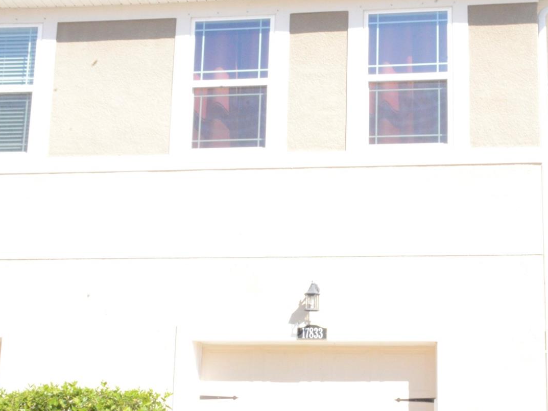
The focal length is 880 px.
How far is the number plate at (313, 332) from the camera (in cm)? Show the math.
Edges: (296, 331), (327, 332)
Actual span ≈ 30.1 cm
Span in pixels = sqrt((327 - 296)^2 + (332 - 331)^2) = 31 px
Distance from the camera = focal length * actual span / span in pixels = 880 * 30.1 / 31 = 854.5 cm
